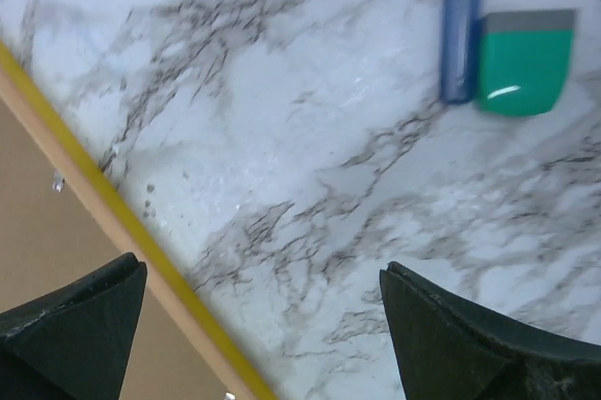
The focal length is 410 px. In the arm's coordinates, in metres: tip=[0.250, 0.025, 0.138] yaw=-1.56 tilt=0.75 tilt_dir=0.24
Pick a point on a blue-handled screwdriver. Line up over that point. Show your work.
Blue-handled screwdriver: pixel (460, 12)
Where the gripper would land: (309, 224)
Error right in the image ≈ 0.086 m
Error up in the image ≈ 0.119 m
Image right, in the arm's axes = (cos(yaw), sin(yaw)) = (cos(-1.56), sin(-1.56)) = (0.011, -1.000)
Image up, in the arm's axes = (-sin(yaw), cos(yaw)) = (1.000, 0.011)
Move = error right × image right + error up × image up = 0.086 × (0.011, -1.000) + 0.119 × (1.000, 0.011) = (0.120, -0.085) m
Goal = tip + move = (0.250, 0.025) + (0.120, -0.085) = (0.370, -0.060) m
Length of the move = √(0.120² + (-0.085)²) = 0.147 m
Lined up before the move (within 0.02 m)? 0.147 ≥ 0.02, so no
